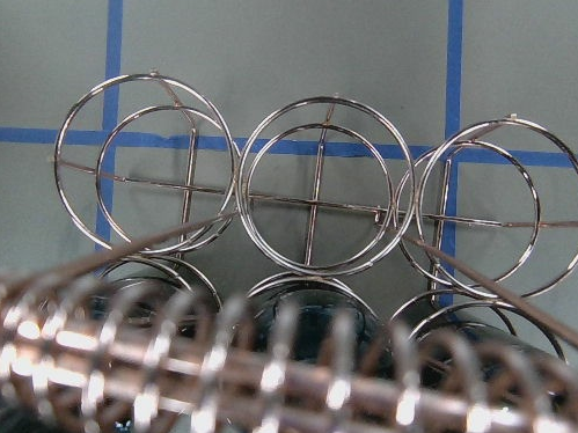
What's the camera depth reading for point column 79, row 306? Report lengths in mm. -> 60mm
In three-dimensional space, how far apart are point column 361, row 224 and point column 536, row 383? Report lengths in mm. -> 306mm
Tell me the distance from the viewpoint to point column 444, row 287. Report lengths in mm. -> 360mm
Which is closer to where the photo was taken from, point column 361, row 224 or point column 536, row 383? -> point column 536, row 383
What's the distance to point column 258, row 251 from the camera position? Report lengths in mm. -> 364mm
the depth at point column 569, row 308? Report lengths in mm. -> 362mm
